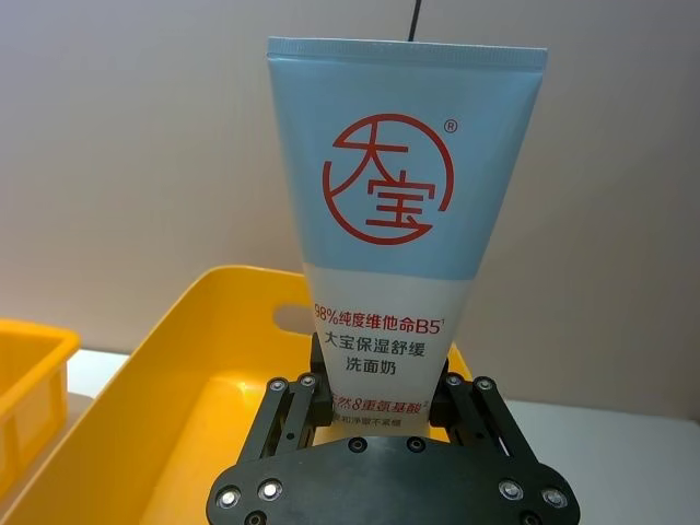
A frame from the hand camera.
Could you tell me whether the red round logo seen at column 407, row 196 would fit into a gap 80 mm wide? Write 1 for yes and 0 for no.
1

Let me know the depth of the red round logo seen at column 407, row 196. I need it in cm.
About 12.4 cm.

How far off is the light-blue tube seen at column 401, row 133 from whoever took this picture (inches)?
About 4.6 in.

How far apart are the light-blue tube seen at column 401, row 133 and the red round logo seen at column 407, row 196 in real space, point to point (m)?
About 0.018 m.

